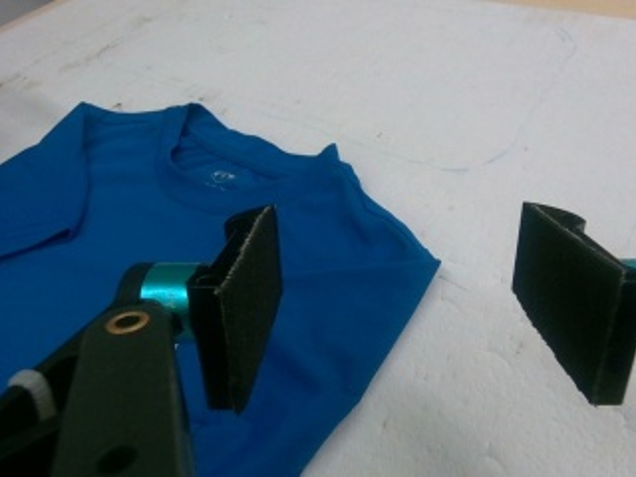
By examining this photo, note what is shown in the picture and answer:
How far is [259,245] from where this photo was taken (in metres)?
0.10

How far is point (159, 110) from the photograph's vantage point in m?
0.33

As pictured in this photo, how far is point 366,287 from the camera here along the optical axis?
0.627 ft

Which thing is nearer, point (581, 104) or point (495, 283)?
point (495, 283)

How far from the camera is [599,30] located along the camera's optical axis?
29.2 centimetres

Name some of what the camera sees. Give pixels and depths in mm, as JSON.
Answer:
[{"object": "mat", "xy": [489, 378], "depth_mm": 160}]

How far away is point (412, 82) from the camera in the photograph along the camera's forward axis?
298mm

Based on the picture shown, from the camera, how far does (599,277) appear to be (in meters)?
0.07

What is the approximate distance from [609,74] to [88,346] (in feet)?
1.04

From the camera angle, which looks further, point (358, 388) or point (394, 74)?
point (394, 74)

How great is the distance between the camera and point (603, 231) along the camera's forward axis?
18.9 centimetres

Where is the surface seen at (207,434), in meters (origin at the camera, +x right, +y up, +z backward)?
(-0.042, -0.075, -0.170)

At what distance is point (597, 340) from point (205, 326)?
0.228ft

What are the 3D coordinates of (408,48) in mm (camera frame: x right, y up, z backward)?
(70, 147, -329)

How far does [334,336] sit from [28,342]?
0.15 metres

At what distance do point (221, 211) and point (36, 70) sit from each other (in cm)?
33.4

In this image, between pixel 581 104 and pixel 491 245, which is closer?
pixel 491 245

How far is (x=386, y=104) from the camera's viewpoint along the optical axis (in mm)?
288
